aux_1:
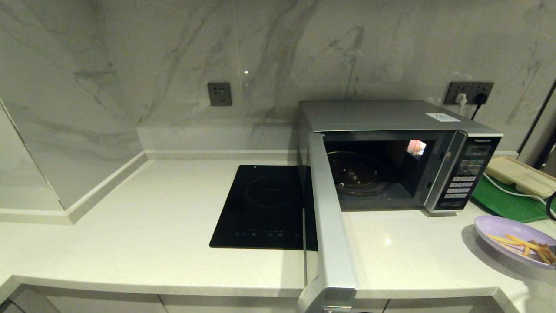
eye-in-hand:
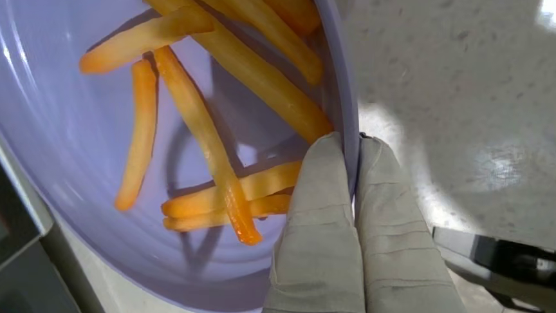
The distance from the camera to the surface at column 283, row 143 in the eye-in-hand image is 16.1 centimeters.
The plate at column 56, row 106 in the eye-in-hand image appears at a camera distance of 20.7 centimeters.
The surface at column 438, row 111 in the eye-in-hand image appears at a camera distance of 18.0 centimeters.
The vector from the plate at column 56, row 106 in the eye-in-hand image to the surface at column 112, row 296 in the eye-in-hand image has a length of 22.1 centimeters.
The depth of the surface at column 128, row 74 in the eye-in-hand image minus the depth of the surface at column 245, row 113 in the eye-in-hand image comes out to 2.6 centimeters.
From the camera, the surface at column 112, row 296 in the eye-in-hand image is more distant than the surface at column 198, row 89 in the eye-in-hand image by 19.3 centimeters.
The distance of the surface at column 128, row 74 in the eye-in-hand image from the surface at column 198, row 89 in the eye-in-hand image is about 4.0 centimeters.
